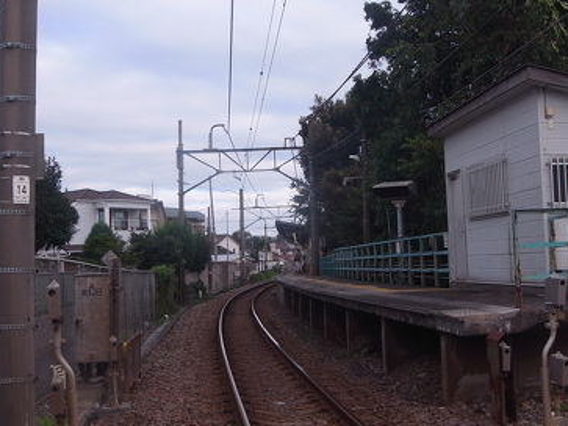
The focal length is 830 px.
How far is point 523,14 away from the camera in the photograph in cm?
1937

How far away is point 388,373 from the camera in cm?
1241

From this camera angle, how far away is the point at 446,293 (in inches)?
521

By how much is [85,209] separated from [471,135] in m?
57.1

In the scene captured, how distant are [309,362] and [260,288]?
37.1 meters

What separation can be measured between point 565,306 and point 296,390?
454 cm

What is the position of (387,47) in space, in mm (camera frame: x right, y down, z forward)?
(3237, -5169, 25620)

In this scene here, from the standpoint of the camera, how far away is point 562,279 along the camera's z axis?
7719 mm

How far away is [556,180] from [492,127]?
205 centimetres

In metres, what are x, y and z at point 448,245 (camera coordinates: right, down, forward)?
(3.16, 0.62, 15.77)

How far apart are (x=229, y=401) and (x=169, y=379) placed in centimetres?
305

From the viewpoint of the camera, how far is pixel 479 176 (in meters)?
13.7

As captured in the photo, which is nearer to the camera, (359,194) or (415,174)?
(415,174)

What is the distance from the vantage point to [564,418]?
7.59 metres

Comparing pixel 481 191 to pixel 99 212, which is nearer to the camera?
pixel 481 191

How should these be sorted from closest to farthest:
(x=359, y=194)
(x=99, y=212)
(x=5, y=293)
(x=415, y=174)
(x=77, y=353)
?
(x=5, y=293) → (x=77, y=353) → (x=415, y=174) → (x=359, y=194) → (x=99, y=212)

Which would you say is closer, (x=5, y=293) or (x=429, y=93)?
(x=5, y=293)

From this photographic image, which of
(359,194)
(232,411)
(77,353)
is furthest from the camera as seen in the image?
(359,194)

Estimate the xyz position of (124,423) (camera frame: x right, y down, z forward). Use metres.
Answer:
(-1.83, 2.43, 9.79)

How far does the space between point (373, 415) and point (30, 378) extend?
397 cm

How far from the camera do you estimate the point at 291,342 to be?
65.0 feet

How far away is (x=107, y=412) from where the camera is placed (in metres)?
10.5

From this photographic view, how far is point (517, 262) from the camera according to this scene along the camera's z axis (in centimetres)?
944
